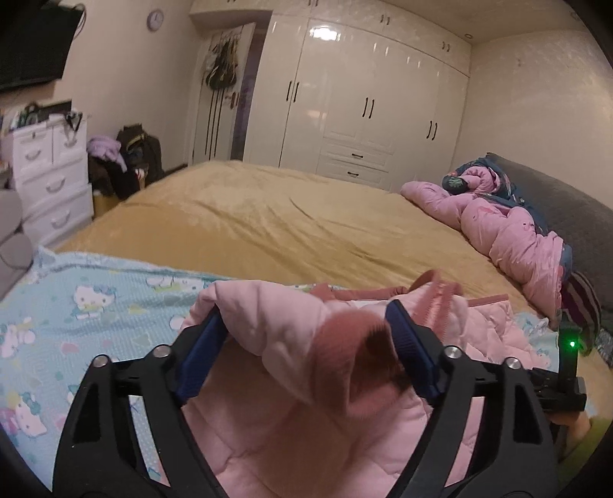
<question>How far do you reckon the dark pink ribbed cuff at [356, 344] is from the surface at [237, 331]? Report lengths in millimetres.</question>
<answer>~49 millimetres</answer>
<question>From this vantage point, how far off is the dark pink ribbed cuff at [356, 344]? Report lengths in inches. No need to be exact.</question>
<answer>~3 inches</answer>
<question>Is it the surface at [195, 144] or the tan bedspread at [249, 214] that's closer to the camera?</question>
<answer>The tan bedspread at [249, 214]</answer>
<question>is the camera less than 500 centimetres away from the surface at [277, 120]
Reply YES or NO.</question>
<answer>YES</answer>
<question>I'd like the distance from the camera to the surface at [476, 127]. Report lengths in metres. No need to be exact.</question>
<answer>~1.88 metres</answer>
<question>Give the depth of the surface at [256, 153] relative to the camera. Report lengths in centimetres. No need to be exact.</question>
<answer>~232 centimetres</answer>
